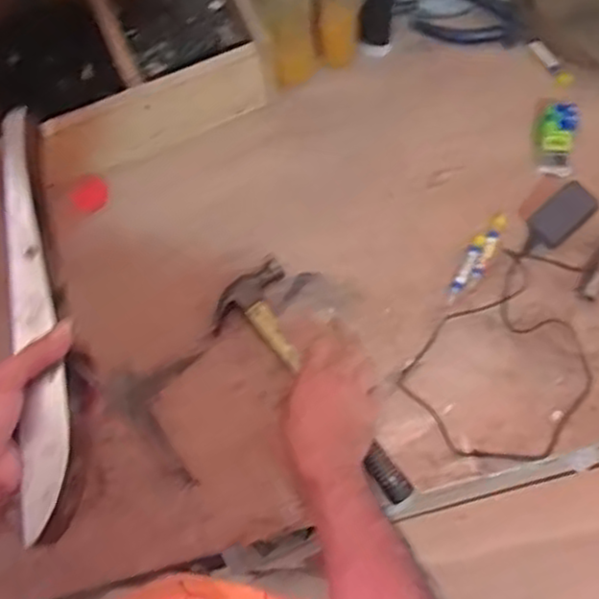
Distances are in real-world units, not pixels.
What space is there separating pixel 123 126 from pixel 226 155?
0.421 feet

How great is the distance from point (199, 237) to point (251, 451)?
0.264 metres

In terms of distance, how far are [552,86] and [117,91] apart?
52.9cm

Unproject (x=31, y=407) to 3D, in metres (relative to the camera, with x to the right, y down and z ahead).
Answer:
(-0.209, 0.084, 0.560)

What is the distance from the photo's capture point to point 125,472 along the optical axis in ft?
2.530

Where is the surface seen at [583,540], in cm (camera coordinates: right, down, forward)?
(56.4, 48.0, 143.8)

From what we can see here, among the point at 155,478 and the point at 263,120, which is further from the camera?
the point at 263,120

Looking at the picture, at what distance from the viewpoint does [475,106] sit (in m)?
0.913

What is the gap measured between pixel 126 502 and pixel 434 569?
0.863m

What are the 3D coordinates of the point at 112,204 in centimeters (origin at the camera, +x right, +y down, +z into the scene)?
(-22.6, -11.4, 87.5)

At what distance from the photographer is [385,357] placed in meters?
0.805

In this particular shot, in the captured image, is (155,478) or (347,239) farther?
(347,239)

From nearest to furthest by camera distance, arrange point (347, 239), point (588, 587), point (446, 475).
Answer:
point (446, 475), point (347, 239), point (588, 587)

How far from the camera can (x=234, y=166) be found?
0.889 meters

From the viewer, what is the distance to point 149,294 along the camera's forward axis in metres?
0.845

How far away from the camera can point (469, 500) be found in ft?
4.803

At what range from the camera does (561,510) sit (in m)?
1.454

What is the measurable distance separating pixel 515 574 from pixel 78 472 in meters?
1.129

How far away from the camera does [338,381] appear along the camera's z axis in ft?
2.327

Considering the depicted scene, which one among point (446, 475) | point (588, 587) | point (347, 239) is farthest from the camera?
point (588, 587)

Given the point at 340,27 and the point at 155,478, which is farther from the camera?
the point at 340,27

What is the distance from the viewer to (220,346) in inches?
32.03

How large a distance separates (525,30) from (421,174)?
0.802 feet
